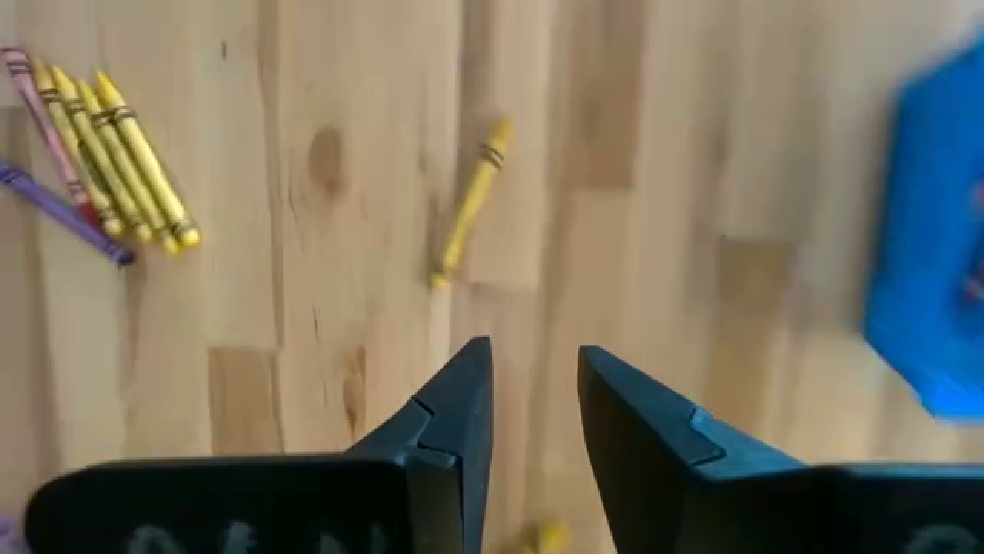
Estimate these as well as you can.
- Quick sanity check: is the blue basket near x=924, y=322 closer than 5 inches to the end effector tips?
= No.
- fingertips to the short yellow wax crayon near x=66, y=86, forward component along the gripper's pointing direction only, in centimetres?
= 16.5
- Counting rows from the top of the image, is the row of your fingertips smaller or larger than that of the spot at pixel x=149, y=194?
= Larger.
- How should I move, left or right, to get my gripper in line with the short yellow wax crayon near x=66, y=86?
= left
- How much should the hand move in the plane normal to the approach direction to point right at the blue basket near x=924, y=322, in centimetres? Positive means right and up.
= 16.2, -3.2
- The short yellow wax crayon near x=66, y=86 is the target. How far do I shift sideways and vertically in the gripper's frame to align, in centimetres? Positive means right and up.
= -22.7, 5.8
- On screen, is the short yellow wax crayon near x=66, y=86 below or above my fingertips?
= Above.
